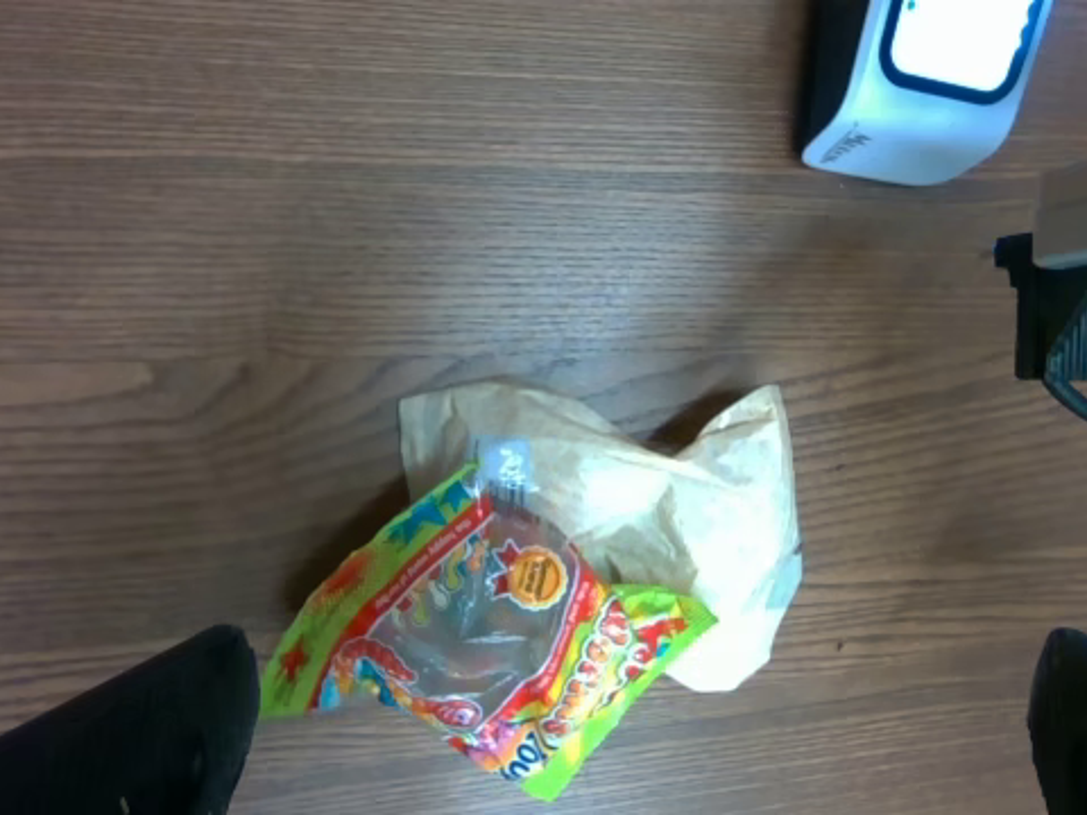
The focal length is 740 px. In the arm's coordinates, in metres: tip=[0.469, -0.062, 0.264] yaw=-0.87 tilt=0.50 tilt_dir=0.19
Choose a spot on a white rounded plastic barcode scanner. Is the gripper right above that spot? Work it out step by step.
White rounded plastic barcode scanner: pixel (922, 80)
Going straight down, the gripper lands at: (493, 473)
Offset right in the picture ≈ 0.187 m
Offset up in the picture ≈ 0.178 m
Picture right, in the arm's axes = (cos(yaw), sin(yaw)) = (cos(-0.87), sin(-0.87)) = (0.645, -0.764)
Picture up, in the arm's axes = (-sin(yaw), cos(yaw)) = (0.764, 0.645)
Move = offset right × picture right + offset up × picture up = 0.187 × (0.645, -0.764) + 0.178 × (0.764, 0.645) = (0.257, -0.028) m
Target = tip + move = (0.469, -0.062) + (0.257, -0.028) = (0.726, -0.090) m
Distance to move = √(0.257² + (-0.028)²) = 0.259 m
Lined up (within 0.02 m)? 0.259 ≥ 0.02, so no
